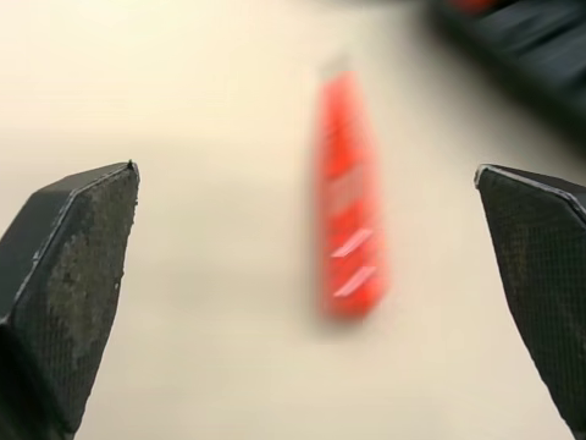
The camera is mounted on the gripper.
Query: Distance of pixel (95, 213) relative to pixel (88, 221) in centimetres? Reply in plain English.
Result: 0.3 centimeters
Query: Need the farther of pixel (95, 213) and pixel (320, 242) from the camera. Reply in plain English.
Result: Pixel (320, 242) is more distant.
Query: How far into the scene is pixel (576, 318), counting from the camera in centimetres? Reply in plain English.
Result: Roughly 6.8 centimeters.
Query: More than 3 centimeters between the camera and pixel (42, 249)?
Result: Yes.
